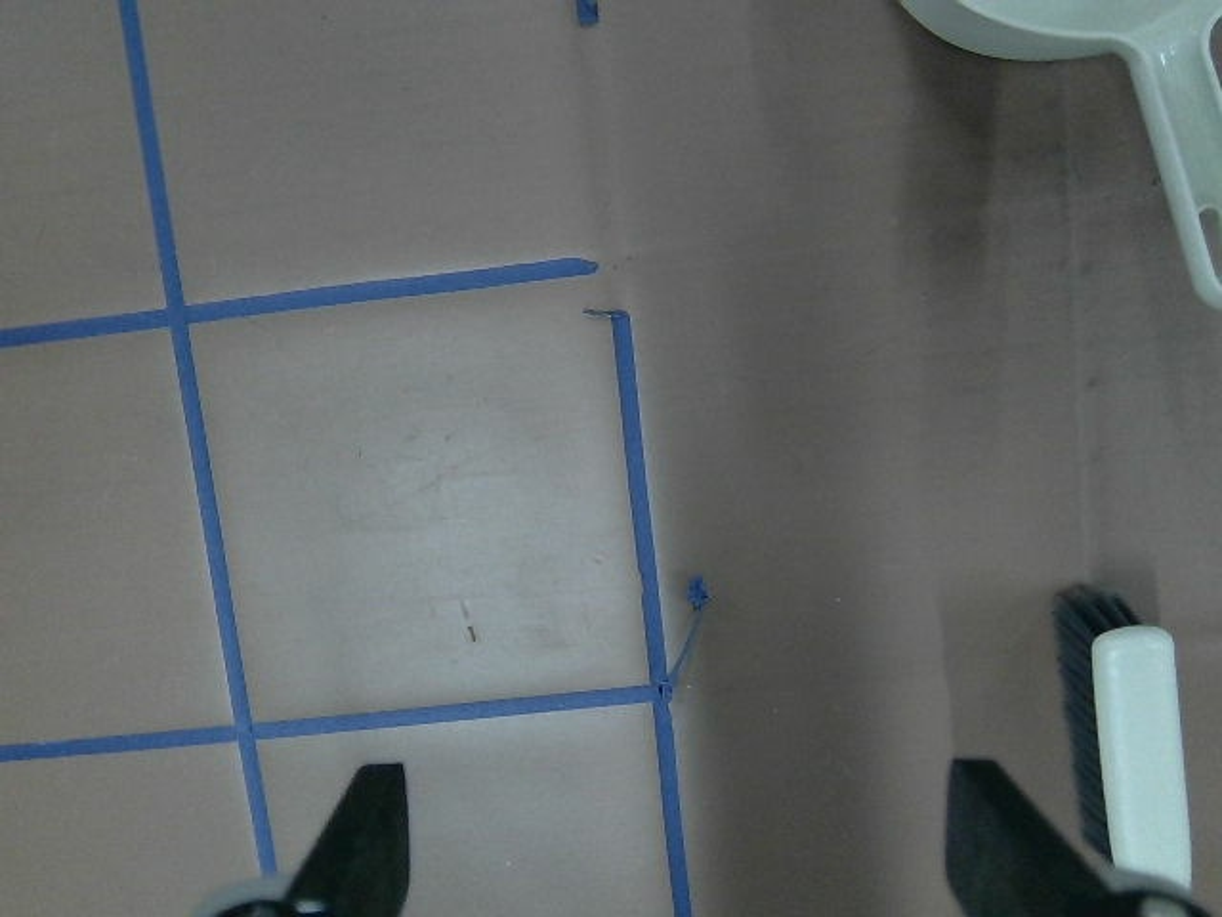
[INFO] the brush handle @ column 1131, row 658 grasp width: 3.9 centimeters
